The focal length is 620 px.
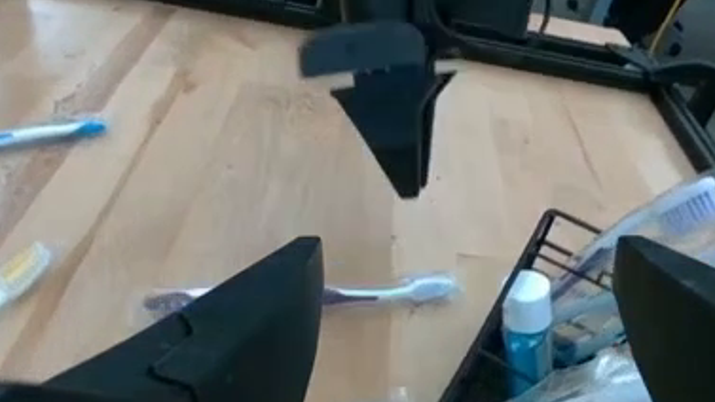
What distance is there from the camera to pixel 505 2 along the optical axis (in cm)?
33.1

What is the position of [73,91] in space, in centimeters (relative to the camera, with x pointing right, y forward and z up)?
(-22.9, 50.8, 8.9)

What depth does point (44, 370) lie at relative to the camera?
1.075 ft

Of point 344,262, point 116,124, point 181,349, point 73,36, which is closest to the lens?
point 181,349

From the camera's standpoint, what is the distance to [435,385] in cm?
35.3

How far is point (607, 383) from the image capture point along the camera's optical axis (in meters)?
0.23

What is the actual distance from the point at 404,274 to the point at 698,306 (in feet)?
1.11

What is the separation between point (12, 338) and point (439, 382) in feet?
0.75

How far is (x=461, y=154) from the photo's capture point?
53.0cm

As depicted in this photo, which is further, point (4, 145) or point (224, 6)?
point (224, 6)

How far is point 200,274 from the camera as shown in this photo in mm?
388

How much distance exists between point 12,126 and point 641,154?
0.55m

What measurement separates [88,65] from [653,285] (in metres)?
0.55

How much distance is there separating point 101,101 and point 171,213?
0.15m

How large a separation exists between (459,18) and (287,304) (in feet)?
0.93

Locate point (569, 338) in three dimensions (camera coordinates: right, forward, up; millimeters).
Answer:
(108, 308, -70)

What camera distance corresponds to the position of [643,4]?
2483 millimetres

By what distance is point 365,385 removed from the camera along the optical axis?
0.35m

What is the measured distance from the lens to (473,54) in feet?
2.19

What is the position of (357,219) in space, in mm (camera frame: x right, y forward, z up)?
(1, 448, -12)

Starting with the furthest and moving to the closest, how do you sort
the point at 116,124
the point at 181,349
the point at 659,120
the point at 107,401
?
1. the point at 659,120
2. the point at 116,124
3. the point at 181,349
4. the point at 107,401

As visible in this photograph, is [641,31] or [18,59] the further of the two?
[641,31]

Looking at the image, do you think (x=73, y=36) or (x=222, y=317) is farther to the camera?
(x=73, y=36)
